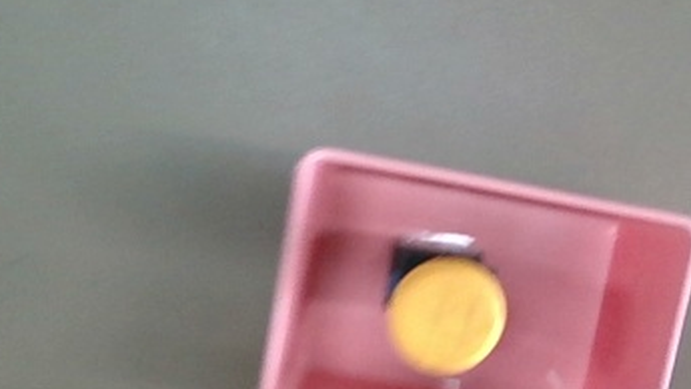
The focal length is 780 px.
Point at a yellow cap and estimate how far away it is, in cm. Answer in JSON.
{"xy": [445, 315], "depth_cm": 25.9}
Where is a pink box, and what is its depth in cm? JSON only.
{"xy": [657, 321], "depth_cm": 29.3}
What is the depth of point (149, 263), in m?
0.332
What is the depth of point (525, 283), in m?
0.342
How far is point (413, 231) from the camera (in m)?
0.335
